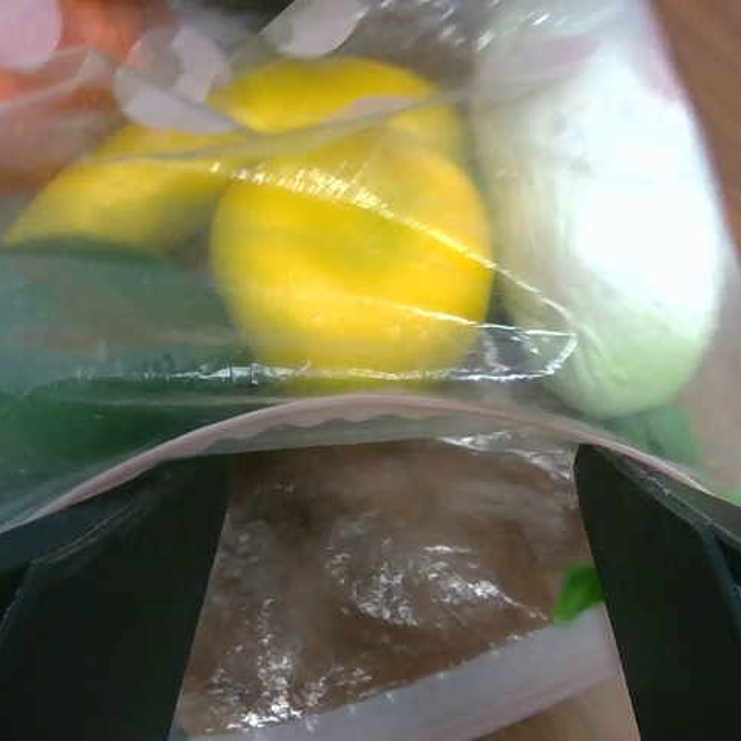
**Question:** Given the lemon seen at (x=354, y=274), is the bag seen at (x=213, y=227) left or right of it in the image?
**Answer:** left

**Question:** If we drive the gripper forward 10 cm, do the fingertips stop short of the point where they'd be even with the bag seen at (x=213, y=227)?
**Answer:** no

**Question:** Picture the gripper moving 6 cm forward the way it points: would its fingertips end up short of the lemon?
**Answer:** no

